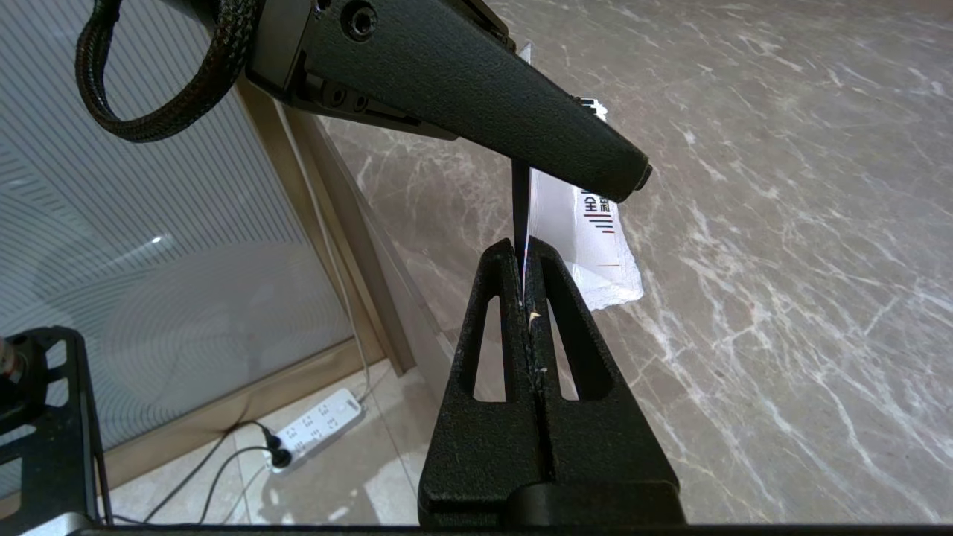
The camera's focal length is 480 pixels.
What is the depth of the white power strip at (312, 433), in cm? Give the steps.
Physical size ≈ 8.9 cm
Edge pixels: (300, 416), (323, 447)
Size in pixels = √((323 − 300)² + (447 − 416)²) = 39 px
Distance = focal length × physical size ÷ size in pixels = 480 × 8.9 ÷ 39 = 109.5 cm
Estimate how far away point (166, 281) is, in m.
0.812
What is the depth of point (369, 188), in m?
0.313
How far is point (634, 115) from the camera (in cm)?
33.8
